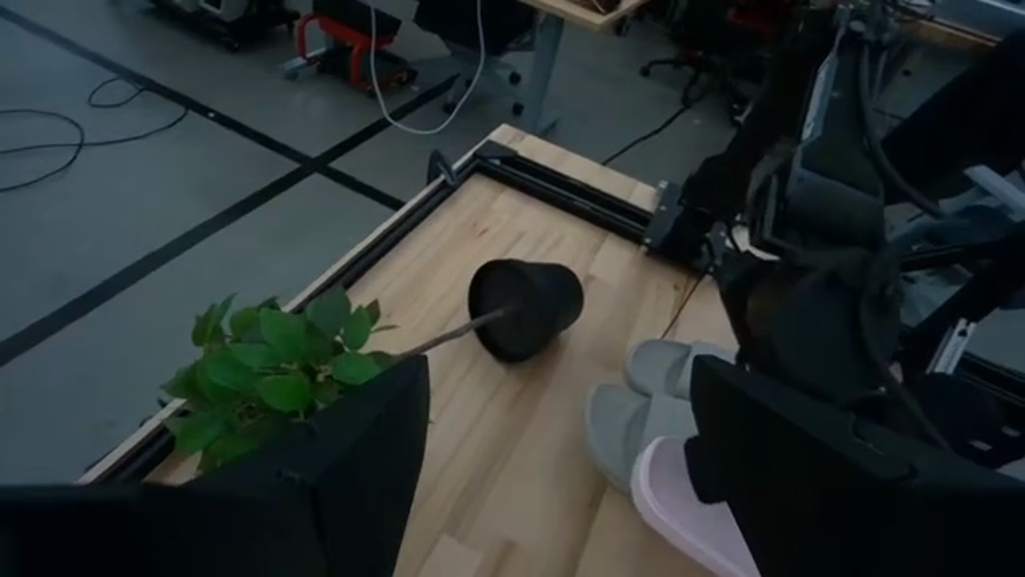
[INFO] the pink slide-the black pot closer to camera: pink slide
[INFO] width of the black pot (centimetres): 13.5
